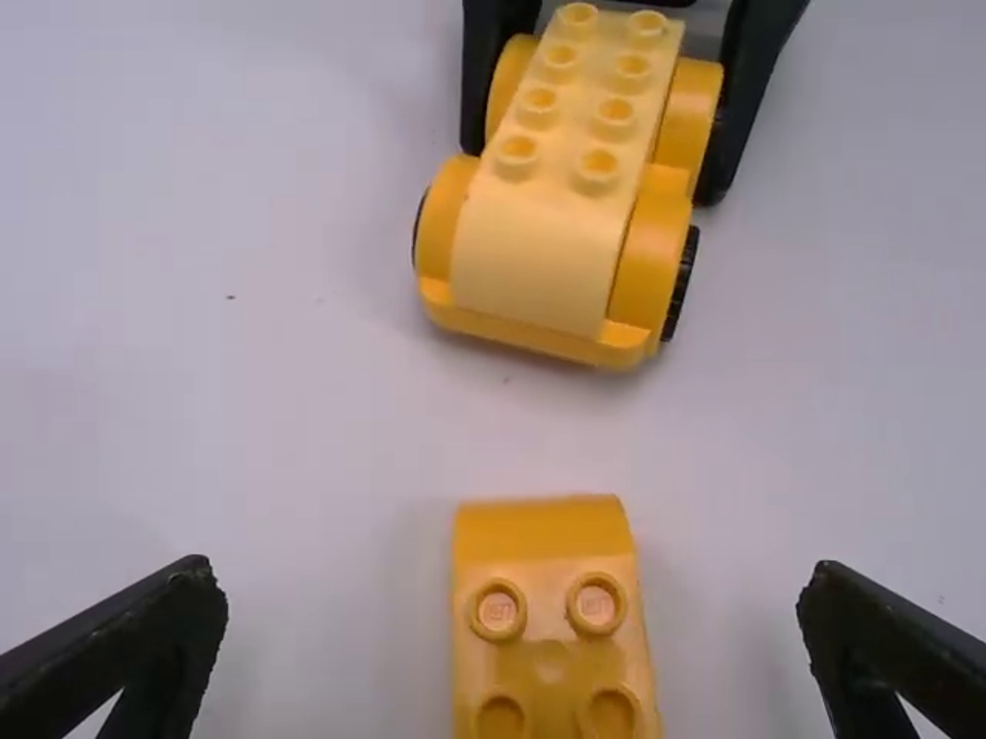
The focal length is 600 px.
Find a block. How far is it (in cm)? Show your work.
Location: (547, 664)
Endpoints: (452, 619), (643, 616)
Size in the image = sqrt((643 - 452)**2 + (619 - 616)**2) = 191 px
Physical size ~ 3.1 cm
Distance = focal length * physical size / size in the image = 600 * 3.1 / 191 = 9.7 cm
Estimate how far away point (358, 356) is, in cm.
14.6
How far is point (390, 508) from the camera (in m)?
0.127
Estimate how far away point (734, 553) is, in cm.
12.2
